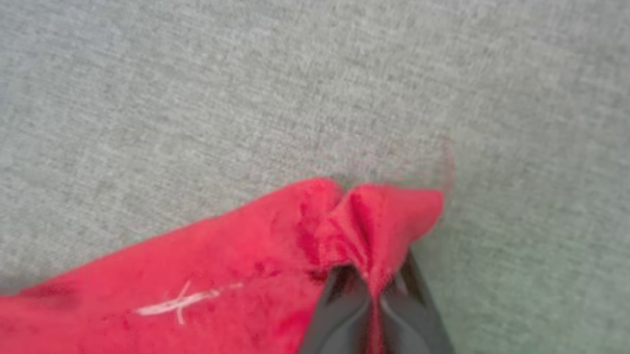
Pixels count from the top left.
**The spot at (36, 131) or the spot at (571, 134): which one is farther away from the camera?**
the spot at (36, 131)

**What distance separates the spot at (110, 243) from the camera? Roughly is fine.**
11 cm

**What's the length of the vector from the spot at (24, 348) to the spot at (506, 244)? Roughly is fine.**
12 cm

